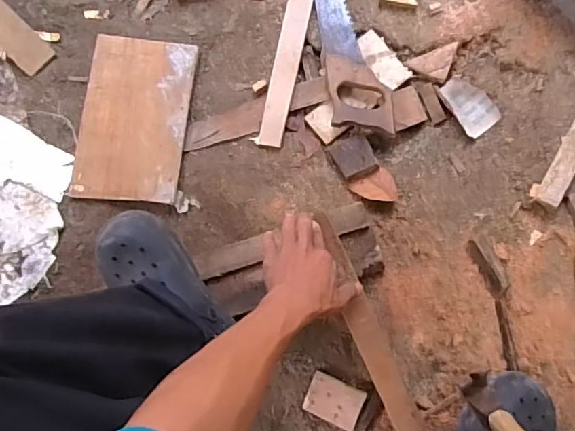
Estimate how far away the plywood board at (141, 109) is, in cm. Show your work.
Endpoints: (146, 39), (120, 201)
True span ≈ 26.4 cm
Span in the image = √((146 − 120)² + (201 − 39)²) = 164 px
Focal length ≈ 530 px
Depth = focal length × true span ÷ span in the image = 530 × 26.4 ÷ 164 = 85.3 cm
